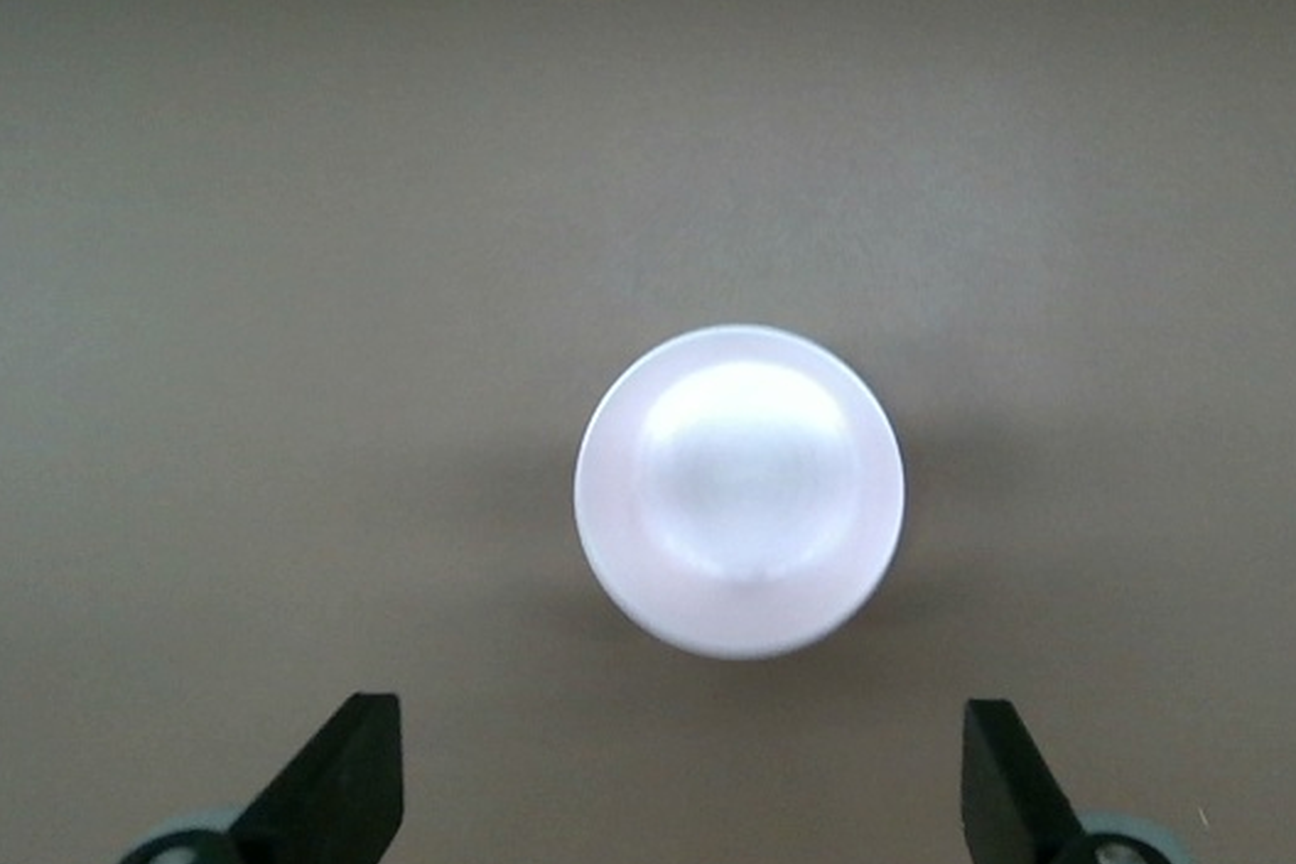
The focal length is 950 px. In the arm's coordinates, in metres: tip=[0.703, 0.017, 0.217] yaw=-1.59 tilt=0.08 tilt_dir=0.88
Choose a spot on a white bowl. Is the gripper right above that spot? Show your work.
White bowl: at (742, 467)
Where the gripper would land: (758, 490)
Gap right in the picture ≈ -0.006 m
Gap up in the picture ≈ 0.009 m
Picture right, in the arm's axes = (cos(yaw), sin(yaw)) = (cos(-1.59), sin(-1.59)) = (-0.019, -1.000)
Picture up, in the arm's axes = (-sin(yaw), cos(yaw)) = (1.000, -0.019)
Move = gap right · picture right + gap up · picture up = -0.006 · (-0.019, -1.000) + 0.009 · (1.000, -0.019) = (0.009, 0.006) m
Target = tip + move = (0.703, 0.017) + (0.009, 0.006) = (0.712, 0.023) m
Distance to move = √(0.009² + 0.006²) = 0.011 m
Lined up (within 0.02 m)? 0.011 < 0.02, so yes
